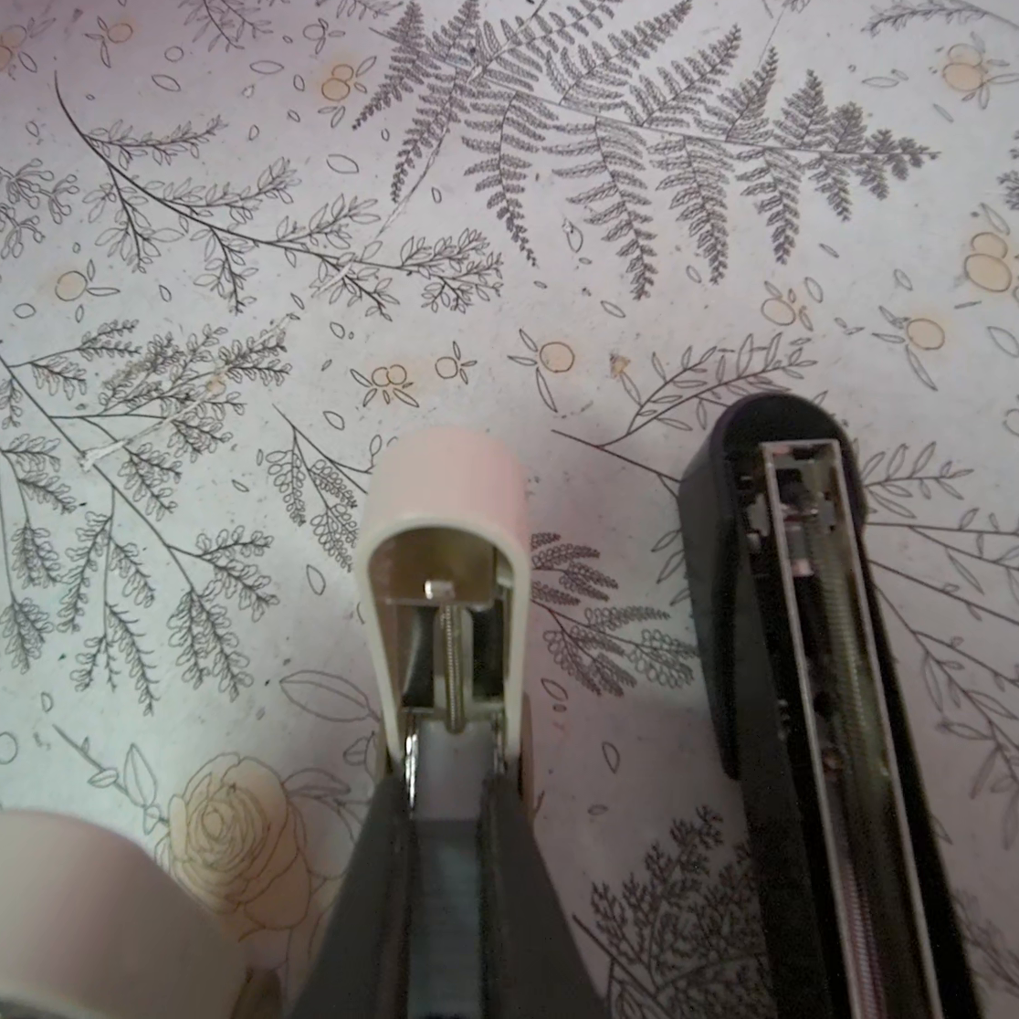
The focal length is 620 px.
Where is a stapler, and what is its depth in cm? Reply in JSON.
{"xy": [864, 941], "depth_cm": 9.2}
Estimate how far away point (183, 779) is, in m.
0.130
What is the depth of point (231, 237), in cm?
17.2
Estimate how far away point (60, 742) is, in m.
0.134
